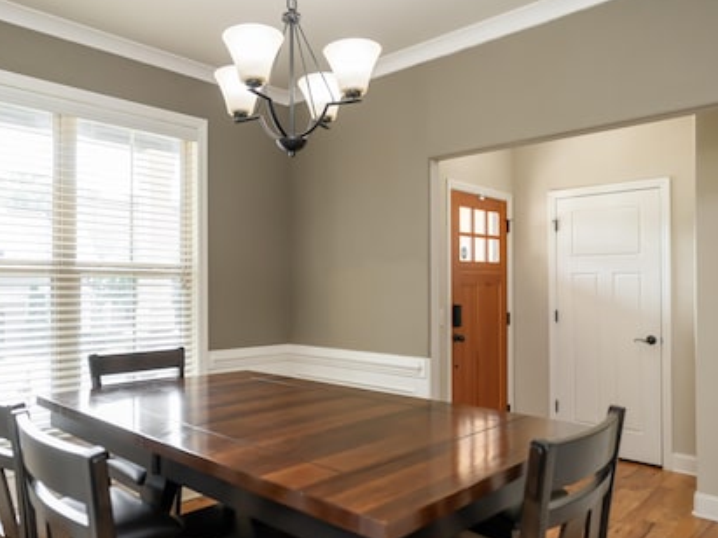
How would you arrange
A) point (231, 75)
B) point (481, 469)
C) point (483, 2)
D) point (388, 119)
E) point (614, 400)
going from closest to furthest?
1. point (481, 469)
2. point (231, 75)
3. point (483, 2)
4. point (388, 119)
5. point (614, 400)

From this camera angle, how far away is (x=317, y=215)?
155 inches

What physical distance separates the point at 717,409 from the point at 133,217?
3.53 m

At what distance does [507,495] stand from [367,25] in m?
2.49

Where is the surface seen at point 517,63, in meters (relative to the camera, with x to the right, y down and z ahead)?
(0.80, -1.05, 3.02)

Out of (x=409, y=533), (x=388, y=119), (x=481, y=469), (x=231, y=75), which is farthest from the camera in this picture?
(x=388, y=119)

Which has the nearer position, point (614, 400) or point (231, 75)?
point (231, 75)

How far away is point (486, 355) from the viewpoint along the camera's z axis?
15.4 feet

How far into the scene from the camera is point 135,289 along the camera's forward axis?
3258 millimetres

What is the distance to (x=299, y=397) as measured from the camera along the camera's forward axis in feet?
7.06

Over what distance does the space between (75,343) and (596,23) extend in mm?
3047

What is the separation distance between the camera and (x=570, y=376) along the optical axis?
467 cm

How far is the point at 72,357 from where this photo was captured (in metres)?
2.96

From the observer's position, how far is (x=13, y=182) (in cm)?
274

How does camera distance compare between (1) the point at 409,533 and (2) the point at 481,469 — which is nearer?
(1) the point at 409,533

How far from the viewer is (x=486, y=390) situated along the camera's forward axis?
4660 mm

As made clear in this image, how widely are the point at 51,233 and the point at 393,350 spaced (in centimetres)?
203

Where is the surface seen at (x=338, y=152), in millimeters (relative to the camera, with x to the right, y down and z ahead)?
(-147, -768, 3806)

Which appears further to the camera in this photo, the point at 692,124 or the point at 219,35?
the point at 692,124

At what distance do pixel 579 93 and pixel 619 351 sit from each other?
2323 mm

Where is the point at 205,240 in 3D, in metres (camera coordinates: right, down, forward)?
(-0.98, -0.18, 3.56)

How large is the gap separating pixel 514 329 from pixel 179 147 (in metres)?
3.12

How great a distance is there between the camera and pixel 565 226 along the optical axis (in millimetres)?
4728
